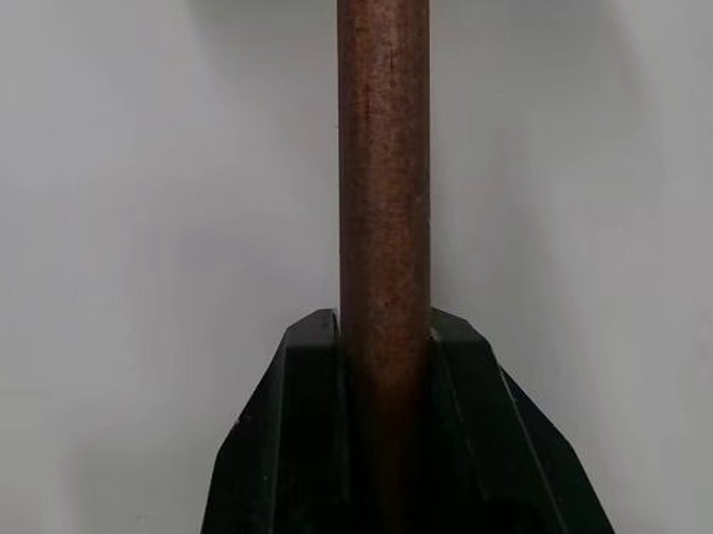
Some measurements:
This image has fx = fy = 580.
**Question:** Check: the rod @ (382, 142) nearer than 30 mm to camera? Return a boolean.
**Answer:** False

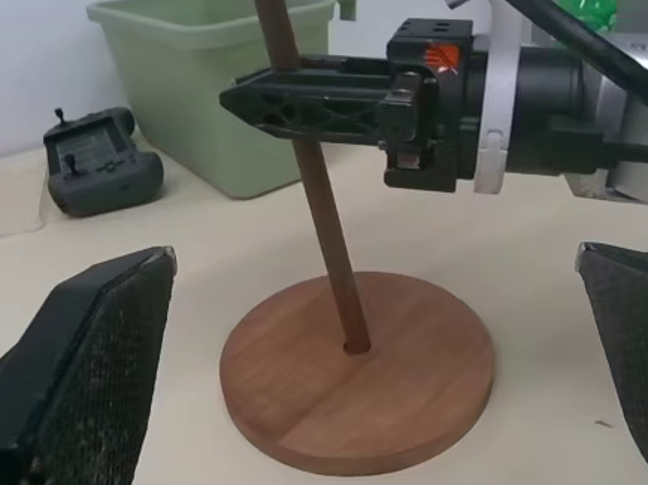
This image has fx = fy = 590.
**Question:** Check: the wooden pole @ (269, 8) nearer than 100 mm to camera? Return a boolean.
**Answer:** False

